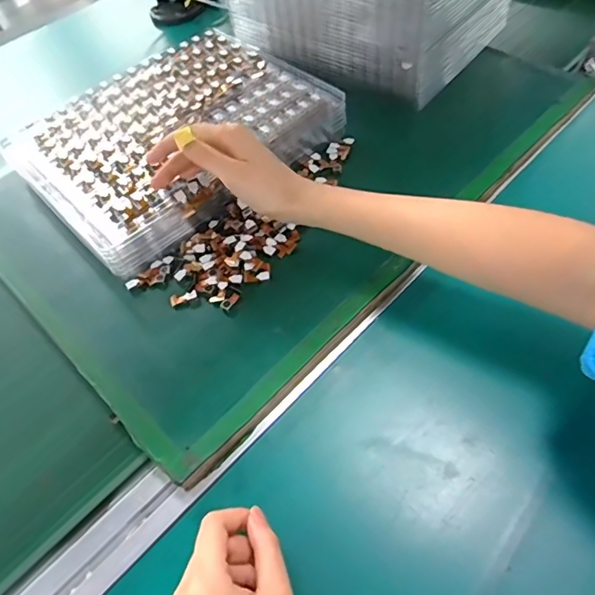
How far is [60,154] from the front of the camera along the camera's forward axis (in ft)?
1.619

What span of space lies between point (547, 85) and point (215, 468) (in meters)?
0.543

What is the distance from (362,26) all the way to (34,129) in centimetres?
36.1

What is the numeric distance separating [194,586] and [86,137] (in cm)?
41.9

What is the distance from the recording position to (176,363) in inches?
15.46

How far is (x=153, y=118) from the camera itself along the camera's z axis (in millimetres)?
505

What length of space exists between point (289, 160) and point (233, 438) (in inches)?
11.35

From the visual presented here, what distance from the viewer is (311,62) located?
1.989ft

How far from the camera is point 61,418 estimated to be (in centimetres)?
58.1

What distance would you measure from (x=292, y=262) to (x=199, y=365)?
0.394ft

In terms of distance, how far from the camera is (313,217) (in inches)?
15.25

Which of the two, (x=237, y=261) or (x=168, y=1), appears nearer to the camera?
(x=237, y=261)

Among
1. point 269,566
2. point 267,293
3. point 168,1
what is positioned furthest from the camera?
point 168,1

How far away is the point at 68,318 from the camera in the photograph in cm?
43.1

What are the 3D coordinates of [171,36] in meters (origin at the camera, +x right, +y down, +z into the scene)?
(-0.203, -0.424, 0.809)

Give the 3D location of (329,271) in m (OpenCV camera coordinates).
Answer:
(0.028, -0.023, 0.432)

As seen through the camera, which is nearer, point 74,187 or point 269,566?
point 269,566

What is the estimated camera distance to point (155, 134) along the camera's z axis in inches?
19.14

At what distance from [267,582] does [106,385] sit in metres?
0.191

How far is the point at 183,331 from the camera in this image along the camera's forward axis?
410mm

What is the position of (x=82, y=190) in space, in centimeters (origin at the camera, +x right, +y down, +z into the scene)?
(-19.3, -9.6, 45.4)

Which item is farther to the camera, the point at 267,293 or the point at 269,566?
the point at 267,293

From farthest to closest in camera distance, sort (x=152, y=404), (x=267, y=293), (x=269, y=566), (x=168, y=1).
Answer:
(x=168, y=1)
(x=267, y=293)
(x=152, y=404)
(x=269, y=566)
